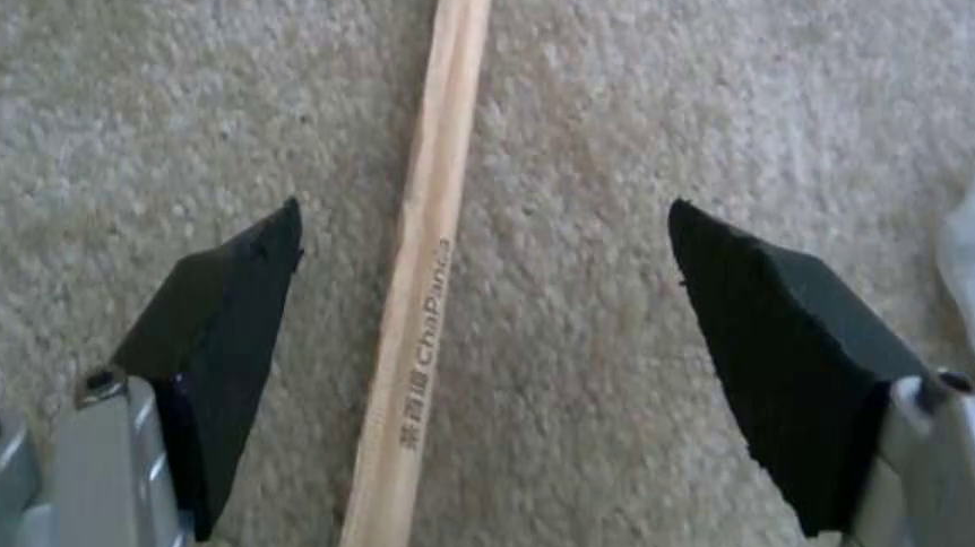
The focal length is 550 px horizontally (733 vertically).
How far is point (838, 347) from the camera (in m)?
0.08
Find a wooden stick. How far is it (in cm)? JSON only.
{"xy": [373, 545], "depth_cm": 11.0}
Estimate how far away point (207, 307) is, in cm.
9.0
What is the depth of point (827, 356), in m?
0.08
